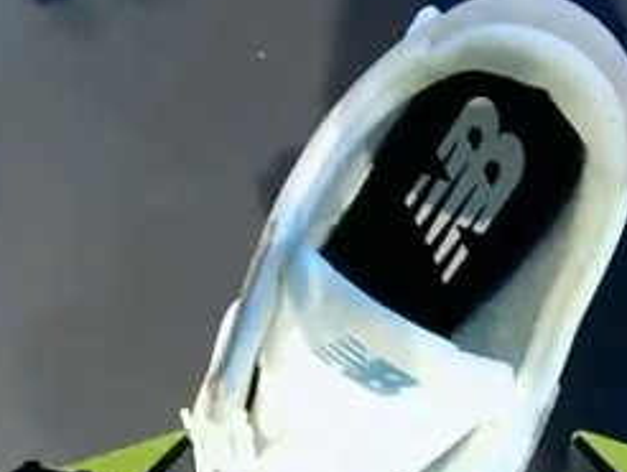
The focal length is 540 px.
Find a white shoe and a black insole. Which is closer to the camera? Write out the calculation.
White shoe: pixel (375, 401), depth ≈ 13.0 cm
Black insole: pixel (477, 167), depth ≈ 17.4 cm
Comparison: 13.0 < 17.4
Closer to the camera: white shoe
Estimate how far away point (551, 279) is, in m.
0.14
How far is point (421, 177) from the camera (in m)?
0.18
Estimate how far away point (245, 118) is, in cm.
22.5
